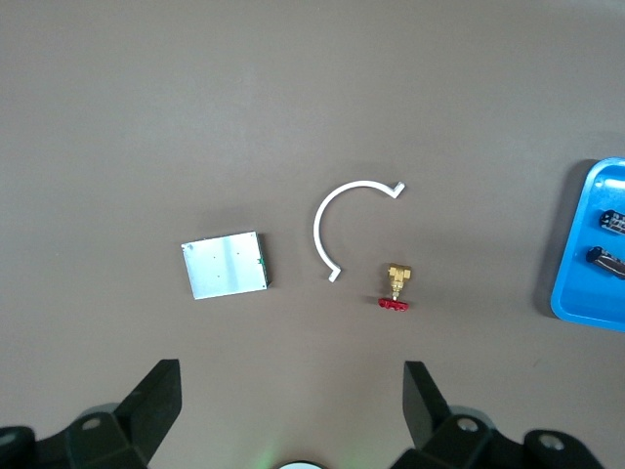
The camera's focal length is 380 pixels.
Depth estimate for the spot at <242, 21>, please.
About 601 mm from the camera.
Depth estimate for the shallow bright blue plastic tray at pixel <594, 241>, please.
About 610 mm from the camera.
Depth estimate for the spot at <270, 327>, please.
About 683 mm from the camera.
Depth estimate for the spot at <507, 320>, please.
About 646 mm from the camera.
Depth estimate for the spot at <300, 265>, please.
About 660 mm from the camera.
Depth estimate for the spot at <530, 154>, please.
About 599 mm from the camera.
